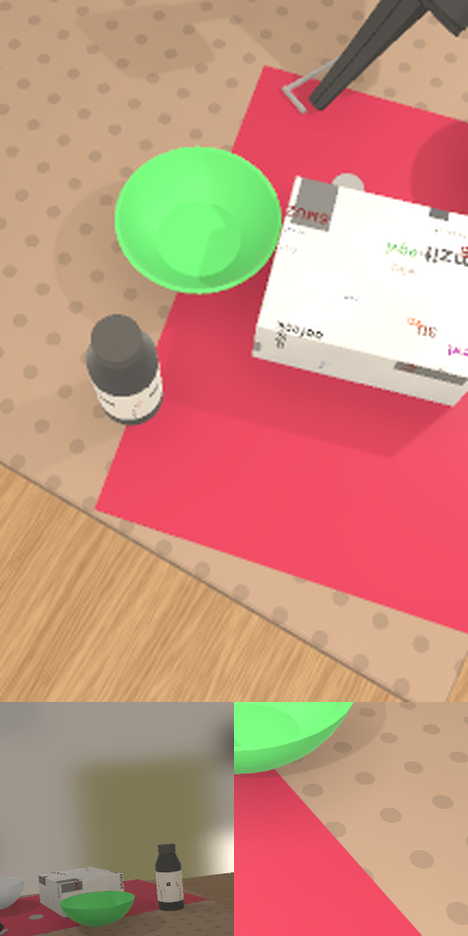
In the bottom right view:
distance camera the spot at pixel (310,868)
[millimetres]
about 182 mm
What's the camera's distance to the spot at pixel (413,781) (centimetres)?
about 23.0 cm
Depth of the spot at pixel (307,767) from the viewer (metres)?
about 0.231 m
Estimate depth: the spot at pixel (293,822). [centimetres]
about 20.0 cm
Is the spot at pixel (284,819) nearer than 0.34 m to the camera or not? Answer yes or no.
yes
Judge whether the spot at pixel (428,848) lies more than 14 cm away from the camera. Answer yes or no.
yes
